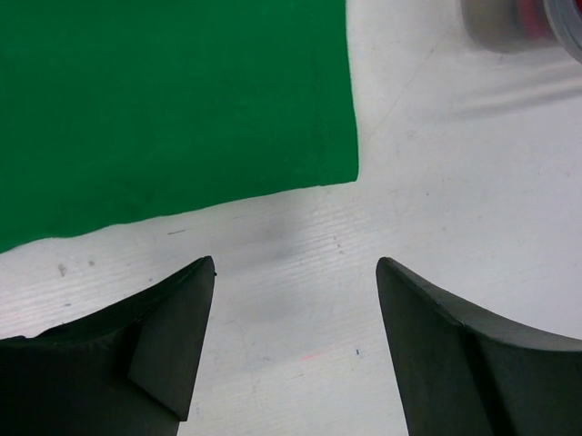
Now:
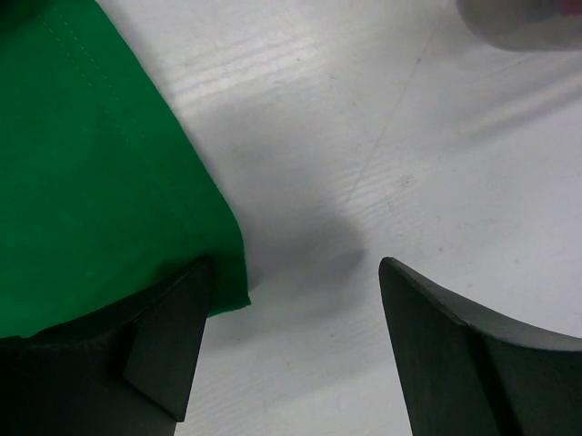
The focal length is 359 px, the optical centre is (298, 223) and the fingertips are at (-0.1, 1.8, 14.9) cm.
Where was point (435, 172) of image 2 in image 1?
[431, 133]
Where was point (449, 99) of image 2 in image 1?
[448, 83]
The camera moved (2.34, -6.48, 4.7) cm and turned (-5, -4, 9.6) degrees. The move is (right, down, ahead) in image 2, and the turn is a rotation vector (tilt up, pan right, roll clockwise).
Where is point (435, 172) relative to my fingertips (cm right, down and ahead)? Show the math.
Match in image 1: (431, 133)
Lens distortion: small
Corrected for the turn = (431, 133) rotated by (5, 4, -9.6) degrees = (444, 71)
Disparity in y = 71 − 172 = -101 px
Pixels from centre = 71 − 223 = -152 px
Depth = (focal length × move down − pixels from centre × move ahead) ÷ disparity = (359 × (-6.48) − (-152) × 4.7) ÷ (-101) = (-2326.32 − (-714.4)) ÷ (-101) = -1611.92 ÷ (-101) = 16.0 cm
Right of the camera = (x − centre x) × depth ÷ focal length = (435 − 298) × 16.0 ÷ 359 = 6.1 cm
Down from the camera = (y − centre y) × depth ÷ focal length = (172 − 223) × 16.0 ÷ 359 = -2.3 cm
Offset = (right, down, depth) − fingertips = (6.1, -2.3, 16.0) − (-0.1, 1.8, 14.9) = (6.2, -4.1, 1.1) cm
Would closing now pinch that exact spot? no
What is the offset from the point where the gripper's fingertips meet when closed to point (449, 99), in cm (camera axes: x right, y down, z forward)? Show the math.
Match in image 1: (448, 83)
Lens distortion: small
Corrected for the turn = (448, 83) rotated by (5, 4, -9.6) degrees = (455, 13)
Disparity in y = 13 − 99 = -86 px
Pixels from centre = 13 − 223 = -210 px
Depth = (focal length × move down − pixels from centre × move ahead) ÷ disparity = (359 × (-6.48) − (-210) × 4.7) ÷ (-86) = (-2326.32 − (-987)) ÷ (-86) = -1339.32 ÷ (-86) = 15.6 cm
Right of the camera = (x − centre x) × depth ÷ focal length = (449 − 298) × 15.6 ÷ 359 = 6.6 cm
Down from the camera = (y − centre y) × depth ÷ focal length = (99 − 223) × 15.6 ÷ 359 = -5.4 cm
Offset = (right, down, depth) − fingertips = (6.6, -5.4, 15.6) − (-0.1, 1.8, 14.9) = (6.7, -7.2, 0.7) cm
Would closing now pinch that exact spot? no
